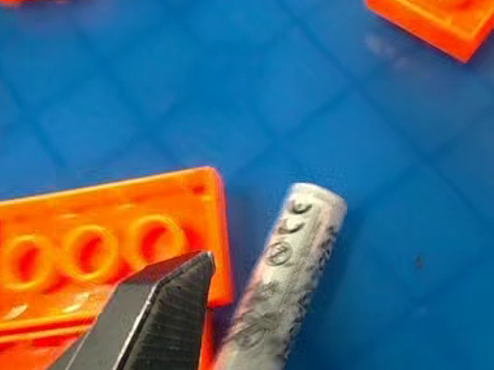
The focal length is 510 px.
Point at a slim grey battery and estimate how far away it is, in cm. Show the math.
Location: (272, 308)
Edge pixels: (249, 280), (308, 304)
Size in pixels = √((308 - 249)² + (304 - 280)²) = 64 px
True size ≈ 1.4 cm
Distance = focal length · true size / size in pixels = 510 · 1.4 / 64 = 11.2 cm
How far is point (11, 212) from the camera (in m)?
0.12
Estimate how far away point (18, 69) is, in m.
0.15
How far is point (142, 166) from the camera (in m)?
0.13
